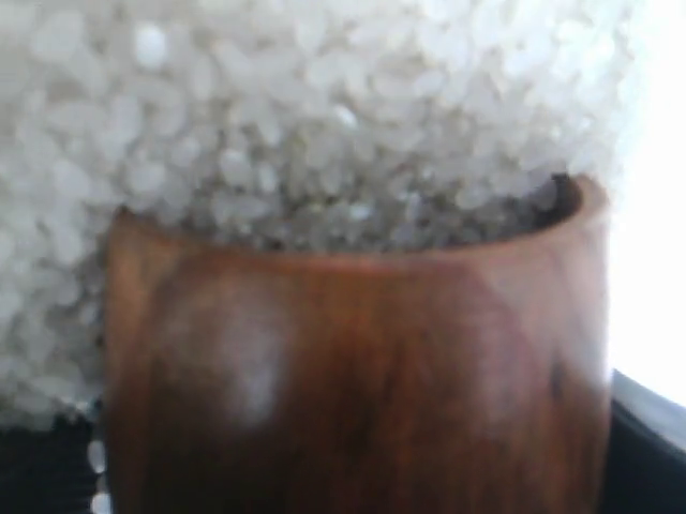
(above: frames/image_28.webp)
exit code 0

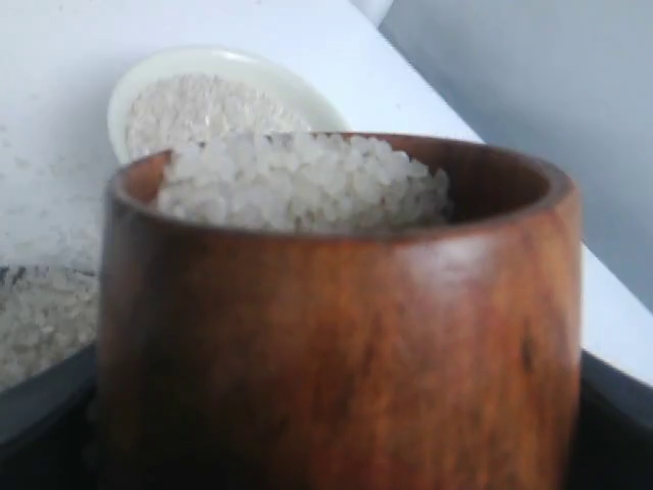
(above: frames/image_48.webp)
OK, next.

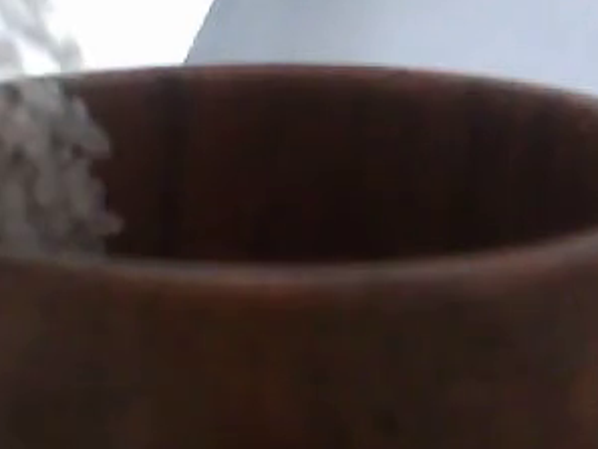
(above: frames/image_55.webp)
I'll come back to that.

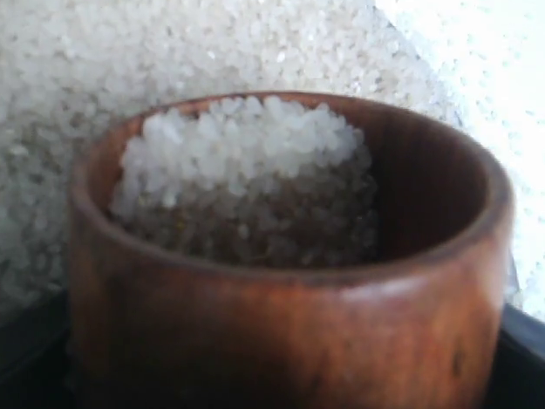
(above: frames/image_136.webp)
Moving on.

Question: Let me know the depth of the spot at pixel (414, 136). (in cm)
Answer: 9.9 cm.

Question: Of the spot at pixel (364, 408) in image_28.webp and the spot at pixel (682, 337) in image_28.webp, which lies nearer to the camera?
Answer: The spot at pixel (364, 408) in image_28.webp.

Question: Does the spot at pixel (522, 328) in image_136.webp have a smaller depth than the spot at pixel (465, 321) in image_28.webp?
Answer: Nope.

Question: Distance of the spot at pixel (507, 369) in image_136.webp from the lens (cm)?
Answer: 7.6 cm.

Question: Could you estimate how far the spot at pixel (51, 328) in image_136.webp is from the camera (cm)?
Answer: 7.7 cm.

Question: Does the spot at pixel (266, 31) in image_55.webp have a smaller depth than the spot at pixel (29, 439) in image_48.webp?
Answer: Nope.

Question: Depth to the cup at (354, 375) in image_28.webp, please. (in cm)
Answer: 5.7 cm.

